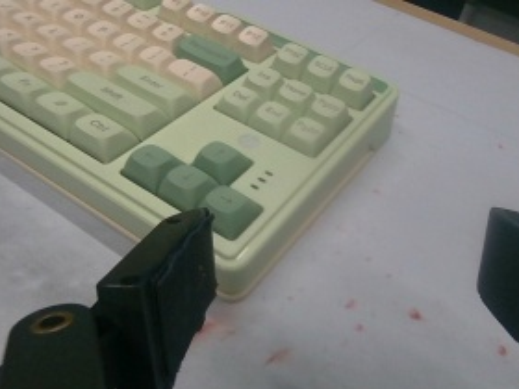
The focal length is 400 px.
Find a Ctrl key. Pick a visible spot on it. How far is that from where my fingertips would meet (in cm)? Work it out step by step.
Where the fingertips would meet: pixel (344, 235), depth ≈ 11.0 cm
Ctrl key: pixel (99, 136), depth ≈ 16.1 cm
Forward = object depth - fingertip depth = 16.1 - 11.0 = 5.1 cm
Right of the fingertips ≈ -9.5 cm
Down from the fingertips ≈ -3.9 cm
Straight-line distance = √(forward² + right² + down²) = √(5.1² + (-9.5)² + (-3.9)²) = 11.5 cm
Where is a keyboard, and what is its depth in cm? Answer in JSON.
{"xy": [171, 112], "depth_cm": 18.3}
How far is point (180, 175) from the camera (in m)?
0.153
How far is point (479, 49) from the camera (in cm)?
36.4
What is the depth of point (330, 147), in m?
0.185
